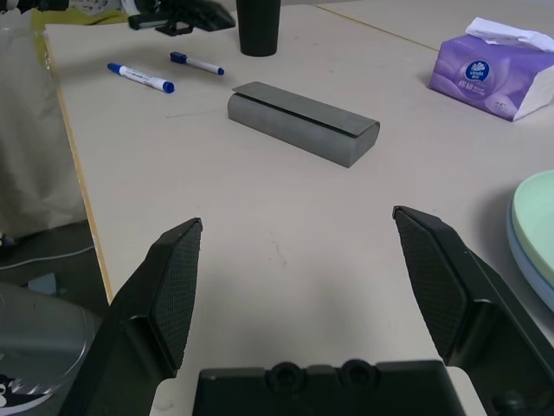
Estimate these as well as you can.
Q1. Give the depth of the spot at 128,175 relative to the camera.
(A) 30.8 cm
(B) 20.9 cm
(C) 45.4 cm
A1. A

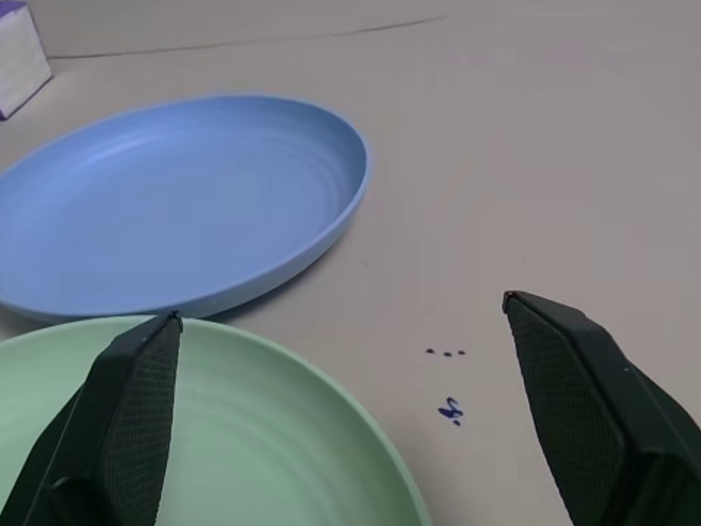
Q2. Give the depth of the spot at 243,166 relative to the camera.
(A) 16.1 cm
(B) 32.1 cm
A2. B

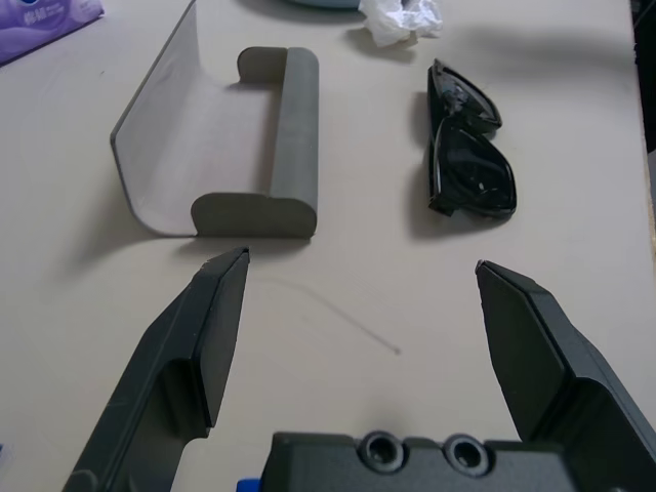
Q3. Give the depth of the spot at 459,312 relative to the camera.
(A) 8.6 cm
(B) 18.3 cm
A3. B

